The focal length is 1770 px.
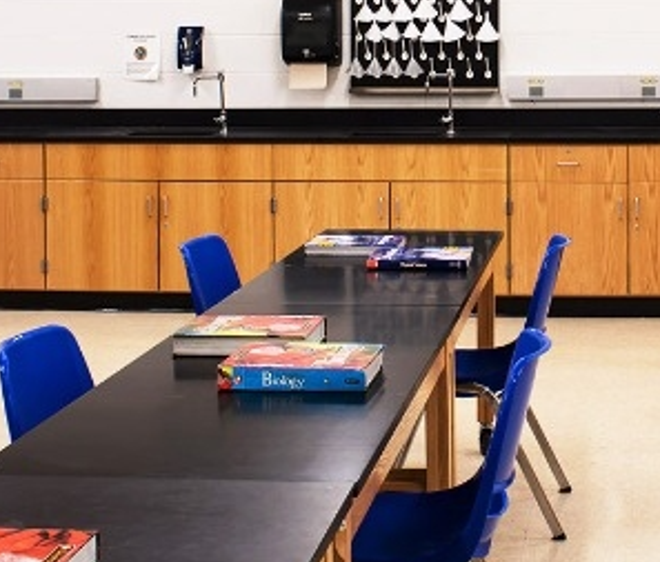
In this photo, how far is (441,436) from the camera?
15.2ft

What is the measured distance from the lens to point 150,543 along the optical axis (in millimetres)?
2307

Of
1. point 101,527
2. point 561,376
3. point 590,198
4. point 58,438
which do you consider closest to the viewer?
point 101,527

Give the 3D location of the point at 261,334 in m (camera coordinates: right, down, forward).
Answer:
(-0.15, 0.11, 3.74)

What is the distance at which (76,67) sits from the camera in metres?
9.54

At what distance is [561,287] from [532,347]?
18.0 feet

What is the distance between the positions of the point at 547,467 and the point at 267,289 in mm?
1645

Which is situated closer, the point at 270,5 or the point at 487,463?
the point at 487,463

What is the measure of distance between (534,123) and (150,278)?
7.16ft

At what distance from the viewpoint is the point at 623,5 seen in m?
9.29

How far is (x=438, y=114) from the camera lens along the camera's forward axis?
943cm

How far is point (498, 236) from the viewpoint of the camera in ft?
19.7

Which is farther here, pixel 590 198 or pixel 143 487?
pixel 590 198

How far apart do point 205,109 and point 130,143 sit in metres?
0.68

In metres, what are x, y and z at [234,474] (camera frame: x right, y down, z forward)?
(-0.14, 0.29, 2.68)

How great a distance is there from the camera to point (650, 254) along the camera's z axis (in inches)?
348

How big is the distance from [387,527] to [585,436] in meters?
2.96

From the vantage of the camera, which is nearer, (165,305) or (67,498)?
(67,498)

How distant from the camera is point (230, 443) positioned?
2894mm

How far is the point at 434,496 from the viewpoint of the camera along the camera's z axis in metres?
3.72

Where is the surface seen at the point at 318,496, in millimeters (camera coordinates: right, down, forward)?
(-17, 309, 2566)

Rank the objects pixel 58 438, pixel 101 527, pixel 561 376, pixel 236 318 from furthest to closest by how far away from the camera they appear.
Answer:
pixel 561 376 → pixel 236 318 → pixel 58 438 → pixel 101 527

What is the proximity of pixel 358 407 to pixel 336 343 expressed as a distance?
513mm
